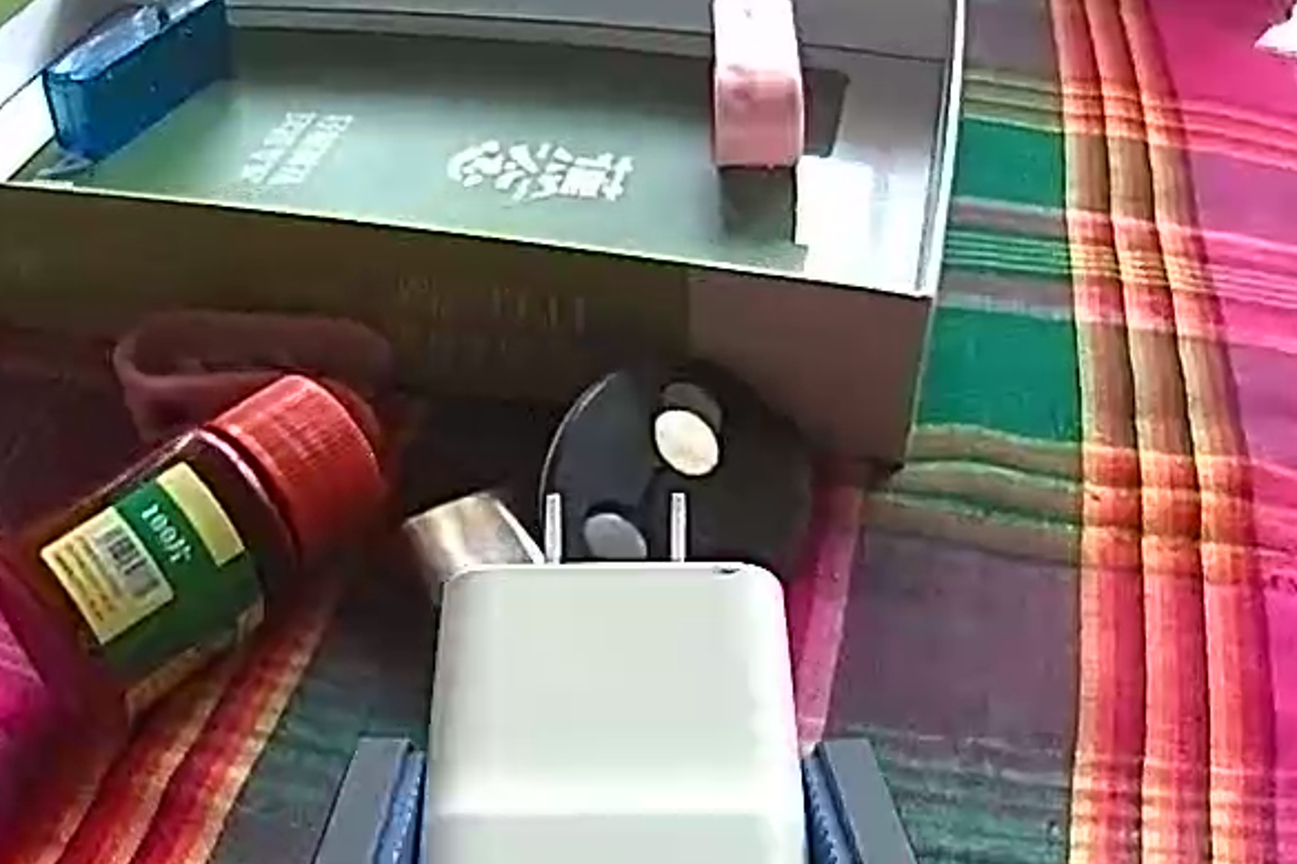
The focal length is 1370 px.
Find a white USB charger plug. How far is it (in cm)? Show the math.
Pixel: (614, 782)
Edge pixels: (427, 798), (802, 798)
Size in the image = 802 - 427 = 375 px
Actual size ≈ 3.1 cm
Distance = focal length × actual size / size in the image = 1370 × 3.1 / 375 = 11.3 cm
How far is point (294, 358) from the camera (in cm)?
23.1
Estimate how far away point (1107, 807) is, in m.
0.176
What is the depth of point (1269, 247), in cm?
27.2
